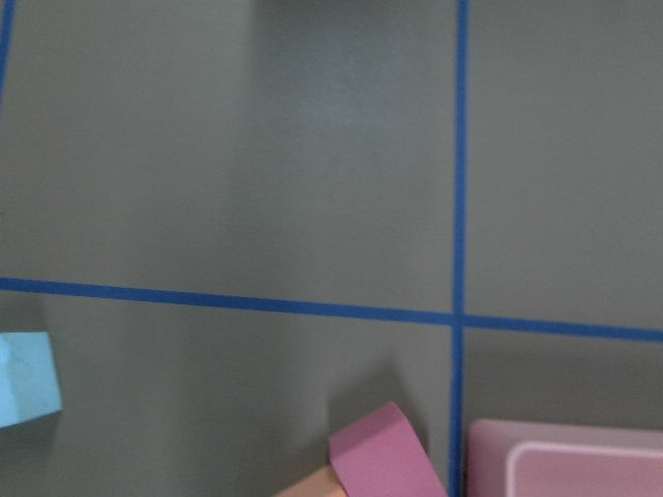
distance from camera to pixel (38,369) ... 35.5 centimetres
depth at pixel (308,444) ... 38.7 centimetres
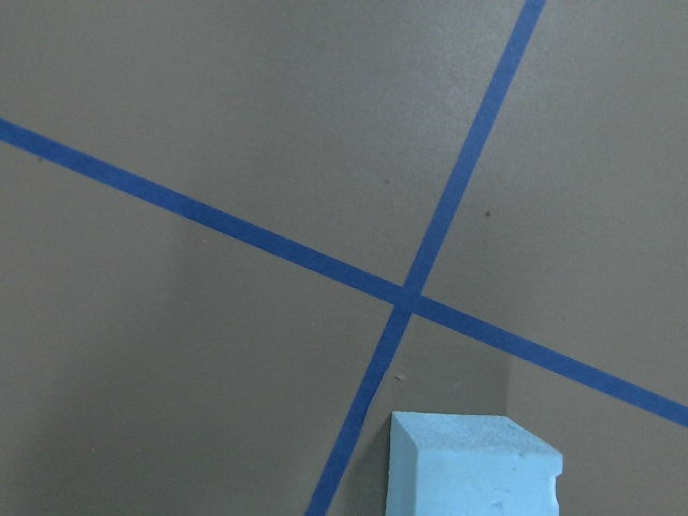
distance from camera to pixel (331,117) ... 25.1 centimetres
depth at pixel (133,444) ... 24.1 centimetres
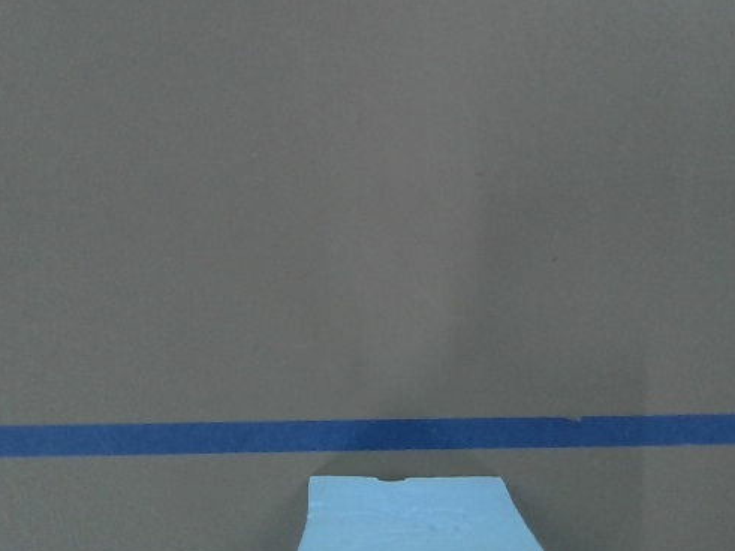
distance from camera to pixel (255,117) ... 21.2 centimetres
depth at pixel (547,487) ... 22.1 centimetres
